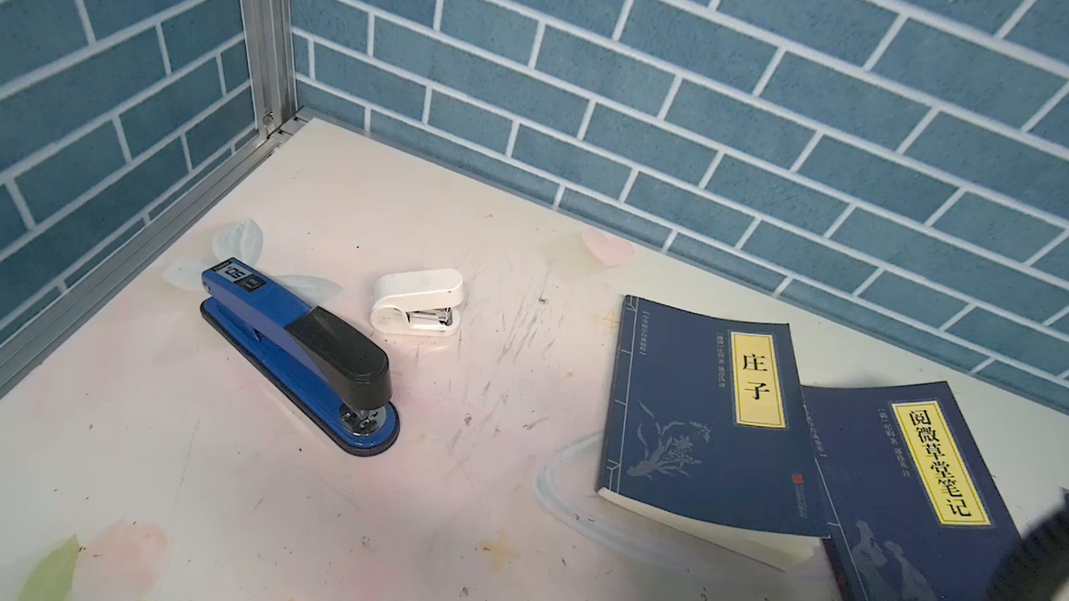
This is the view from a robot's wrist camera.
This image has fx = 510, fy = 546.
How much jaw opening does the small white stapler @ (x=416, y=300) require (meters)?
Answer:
0.04 m
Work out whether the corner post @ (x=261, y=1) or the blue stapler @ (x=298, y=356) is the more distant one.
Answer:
The corner post
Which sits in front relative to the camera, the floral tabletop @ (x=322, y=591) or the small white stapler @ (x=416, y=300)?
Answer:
The floral tabletop
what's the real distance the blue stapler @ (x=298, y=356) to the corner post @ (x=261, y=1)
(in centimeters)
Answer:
35 cm
